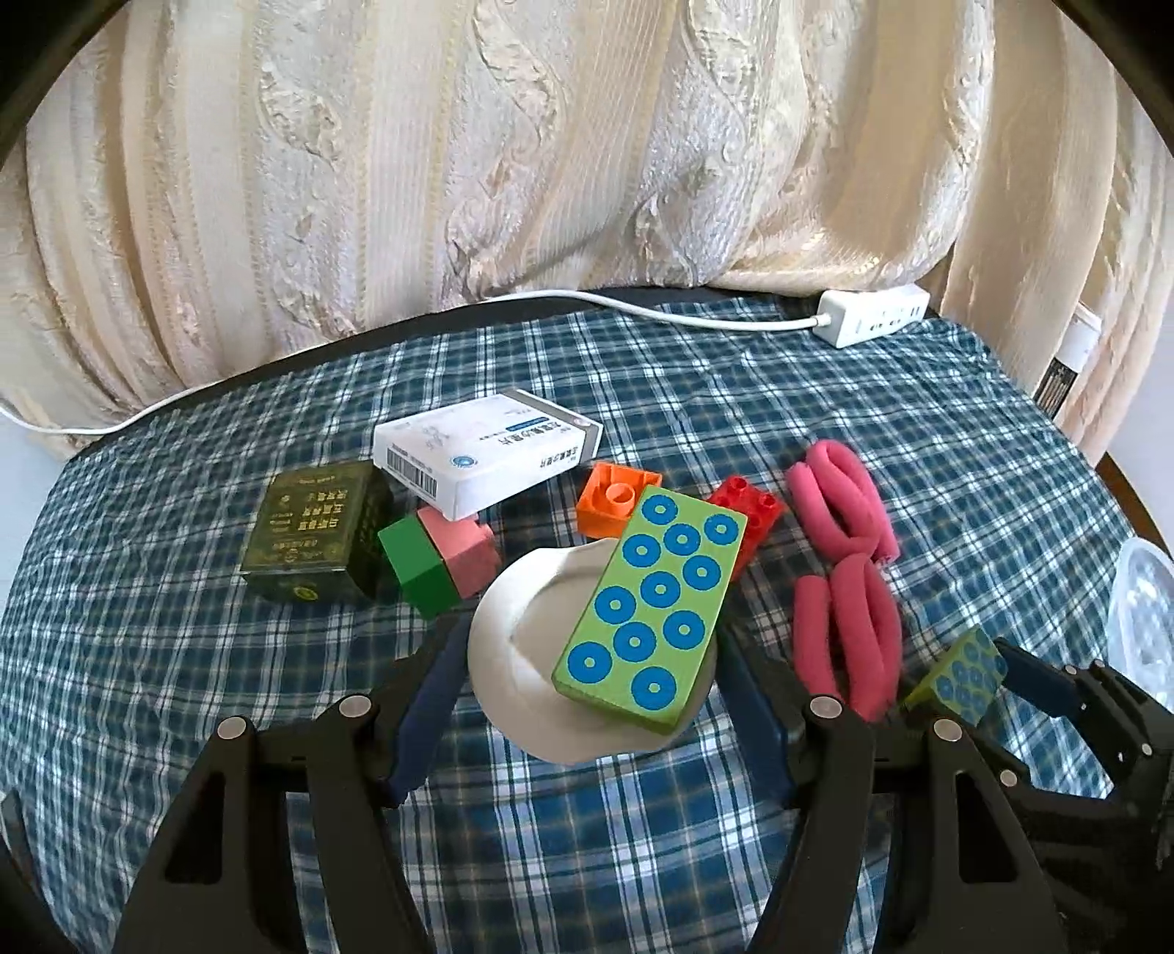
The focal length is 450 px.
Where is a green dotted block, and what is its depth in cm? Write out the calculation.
Position in the image: (650, 610)
Edges: (599, 583), (712, 628)
Size in pixels = sqrt((712 - 599)^2 + (628 - 583)^2) = 122 px
Real size: about 2.9 cm
Distance from the camera = focal length * real size / size in pixels = 450 * 2.9 / 122 = 10.7 cm
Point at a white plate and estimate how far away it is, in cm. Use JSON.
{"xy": [514, 661], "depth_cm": 10.9}
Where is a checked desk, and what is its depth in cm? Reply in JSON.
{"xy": [918, 441], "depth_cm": 25.2}
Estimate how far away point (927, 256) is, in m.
0.26
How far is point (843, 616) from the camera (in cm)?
15.8
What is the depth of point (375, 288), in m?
0.34
